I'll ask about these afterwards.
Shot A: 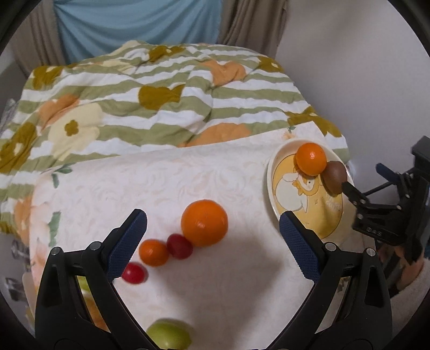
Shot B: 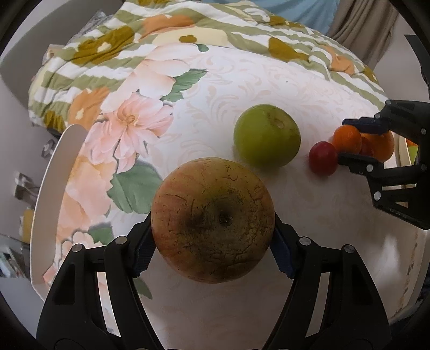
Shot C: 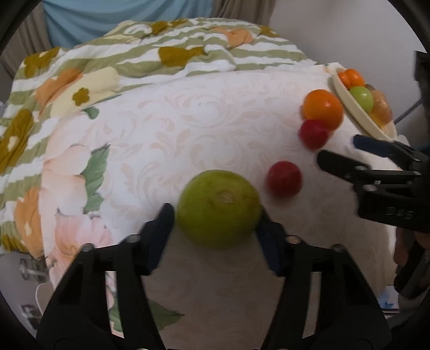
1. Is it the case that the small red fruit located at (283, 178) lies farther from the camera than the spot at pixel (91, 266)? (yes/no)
yes
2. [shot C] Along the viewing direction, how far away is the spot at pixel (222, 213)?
3.3 in
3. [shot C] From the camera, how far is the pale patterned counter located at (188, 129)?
6.3 in
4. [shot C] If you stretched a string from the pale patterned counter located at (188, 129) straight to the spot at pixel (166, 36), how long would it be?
31.4 in
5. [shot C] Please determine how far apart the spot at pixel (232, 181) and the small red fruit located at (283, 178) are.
1.9 in
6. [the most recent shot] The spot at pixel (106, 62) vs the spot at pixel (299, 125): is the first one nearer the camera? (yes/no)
no
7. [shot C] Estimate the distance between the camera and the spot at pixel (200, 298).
3.8 in
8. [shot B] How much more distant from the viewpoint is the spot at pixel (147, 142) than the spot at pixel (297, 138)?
1.7 in
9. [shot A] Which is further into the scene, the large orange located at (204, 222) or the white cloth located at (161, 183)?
the white cloth
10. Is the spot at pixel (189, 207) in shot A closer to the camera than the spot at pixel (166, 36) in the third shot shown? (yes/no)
yes
